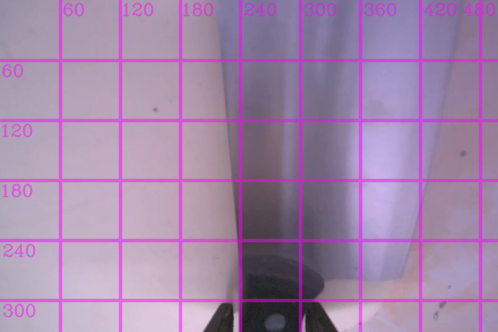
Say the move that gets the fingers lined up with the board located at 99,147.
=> 5.8 centimetres to the left and 6.4 centimetres up, roughly.
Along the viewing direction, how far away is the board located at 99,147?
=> The depth is 7.1 centimetres.
